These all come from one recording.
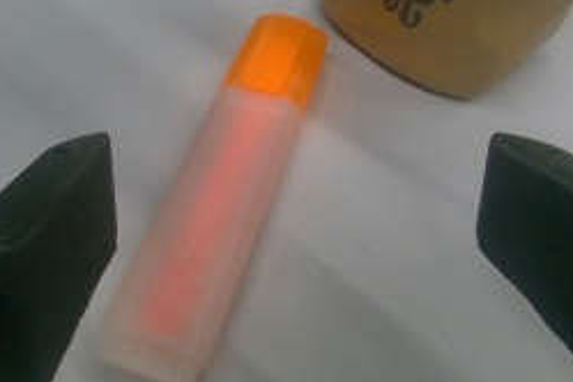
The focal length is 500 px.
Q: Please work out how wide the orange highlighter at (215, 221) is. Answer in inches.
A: approx. 1.0 inches
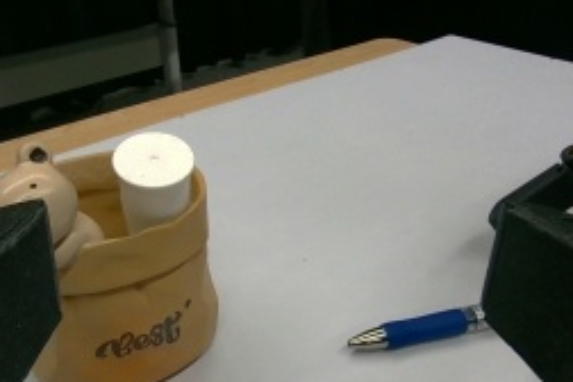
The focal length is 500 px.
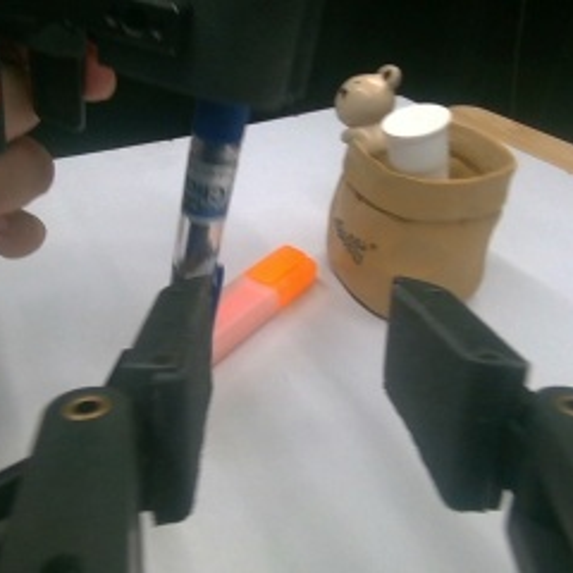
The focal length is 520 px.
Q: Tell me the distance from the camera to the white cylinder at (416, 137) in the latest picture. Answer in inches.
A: approx. 7.9 inches
